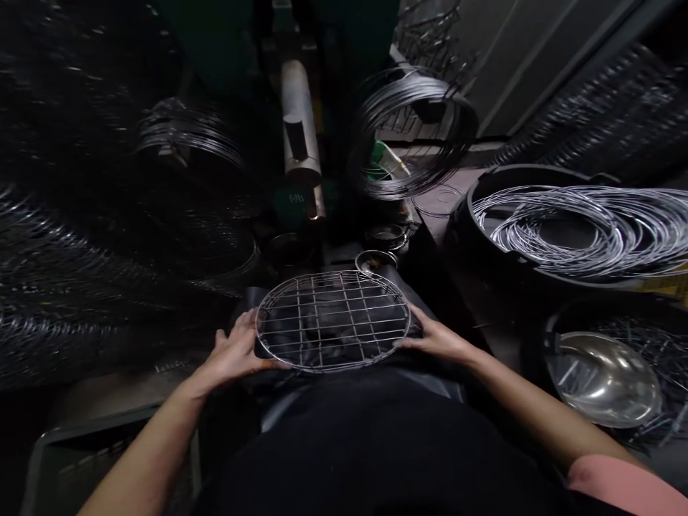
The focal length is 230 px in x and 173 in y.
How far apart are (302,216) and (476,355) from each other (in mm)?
801

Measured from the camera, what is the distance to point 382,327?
1.463 feet

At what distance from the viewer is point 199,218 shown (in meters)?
0.744

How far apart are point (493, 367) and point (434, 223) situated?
475mm

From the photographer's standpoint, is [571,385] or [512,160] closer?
[571,385]

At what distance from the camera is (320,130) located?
53.1cm

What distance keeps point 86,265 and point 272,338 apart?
48.2cm

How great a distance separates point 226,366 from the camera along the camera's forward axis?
30.8cm

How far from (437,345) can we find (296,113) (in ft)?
1.488

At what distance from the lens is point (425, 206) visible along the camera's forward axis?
671 mm

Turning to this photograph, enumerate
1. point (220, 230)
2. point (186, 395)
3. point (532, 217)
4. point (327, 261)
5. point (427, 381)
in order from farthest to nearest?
point (327, 261)
point (220, 230)
point (532, 217)
point (427, 381)
point (186, 395)

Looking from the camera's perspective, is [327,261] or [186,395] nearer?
[186,395]

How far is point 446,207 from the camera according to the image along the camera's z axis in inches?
26.14

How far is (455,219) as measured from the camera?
508 millimetres

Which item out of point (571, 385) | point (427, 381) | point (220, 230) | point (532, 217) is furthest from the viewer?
point (220, 230)

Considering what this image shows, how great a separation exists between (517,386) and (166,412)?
43.4cm

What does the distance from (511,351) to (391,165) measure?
0.801 metres

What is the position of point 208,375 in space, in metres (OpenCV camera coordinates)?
(-0.178, 0.205, 0.296)

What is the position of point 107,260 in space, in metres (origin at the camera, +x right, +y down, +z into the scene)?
(-0.568, 0.008, 0.556)

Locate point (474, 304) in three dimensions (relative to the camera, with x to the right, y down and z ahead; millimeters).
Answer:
(308, 145, 525)

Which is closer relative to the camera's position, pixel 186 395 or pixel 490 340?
pixel 186 395

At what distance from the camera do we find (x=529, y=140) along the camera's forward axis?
957mm

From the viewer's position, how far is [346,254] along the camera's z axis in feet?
3.414
